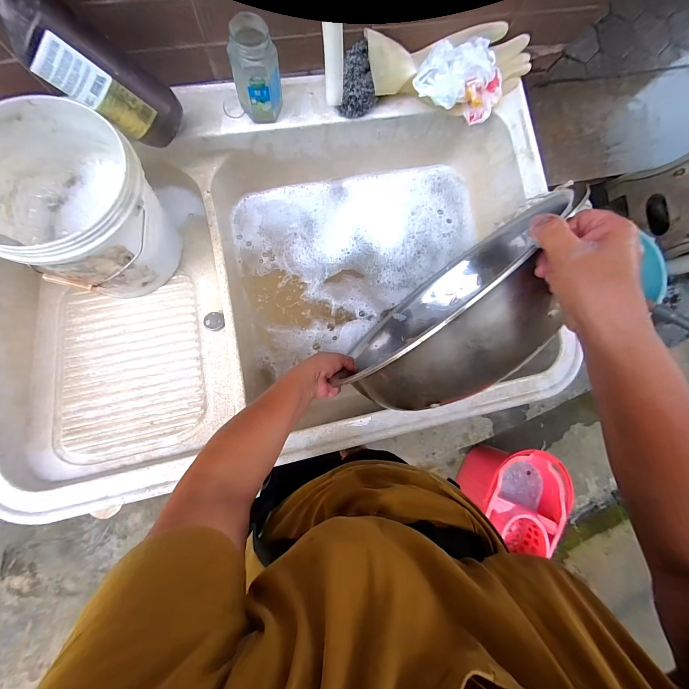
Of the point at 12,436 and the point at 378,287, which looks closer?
the point at 12,436

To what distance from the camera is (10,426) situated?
45.6cm

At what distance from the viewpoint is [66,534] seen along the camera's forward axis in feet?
3.893

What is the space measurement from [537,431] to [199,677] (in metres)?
1.619

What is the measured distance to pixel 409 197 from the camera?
0.685 metres

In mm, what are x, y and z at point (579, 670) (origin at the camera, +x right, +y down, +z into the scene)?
(123, 171, 164)

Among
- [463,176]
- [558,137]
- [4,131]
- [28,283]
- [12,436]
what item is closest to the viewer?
[4,131]

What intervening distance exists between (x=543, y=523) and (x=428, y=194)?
1.166 metres

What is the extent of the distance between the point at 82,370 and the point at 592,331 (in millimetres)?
672

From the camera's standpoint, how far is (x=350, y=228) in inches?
26.47

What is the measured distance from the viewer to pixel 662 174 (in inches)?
44.48

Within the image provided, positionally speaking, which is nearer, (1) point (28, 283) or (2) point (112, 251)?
(2) point (112, 251)

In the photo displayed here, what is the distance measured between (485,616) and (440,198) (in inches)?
28.13

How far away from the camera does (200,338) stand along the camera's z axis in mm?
542

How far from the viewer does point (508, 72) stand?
53.4 centimetres

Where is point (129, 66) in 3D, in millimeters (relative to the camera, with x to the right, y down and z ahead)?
(-261, -338, 382)

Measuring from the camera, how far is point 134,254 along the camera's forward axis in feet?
1.475

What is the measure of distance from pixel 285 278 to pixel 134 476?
1.403 feet

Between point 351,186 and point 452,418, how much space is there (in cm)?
51.0

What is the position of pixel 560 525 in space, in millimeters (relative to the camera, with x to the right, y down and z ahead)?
(755, 635, 1100)

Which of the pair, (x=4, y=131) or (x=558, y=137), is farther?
(x=558, y=137)

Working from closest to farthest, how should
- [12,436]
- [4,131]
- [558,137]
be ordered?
[4,131]
[12,436]
[558,137]

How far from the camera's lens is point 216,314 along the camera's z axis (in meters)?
0.550
